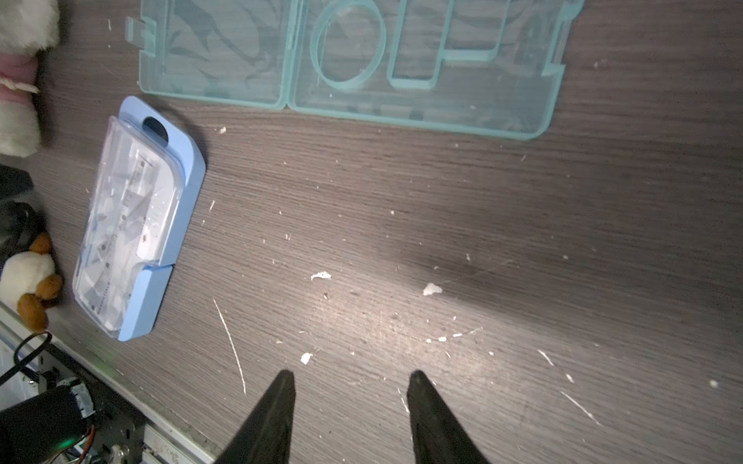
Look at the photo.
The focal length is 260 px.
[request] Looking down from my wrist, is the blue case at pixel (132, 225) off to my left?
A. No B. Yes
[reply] B.
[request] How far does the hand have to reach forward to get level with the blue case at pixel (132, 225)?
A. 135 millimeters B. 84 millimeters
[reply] A.
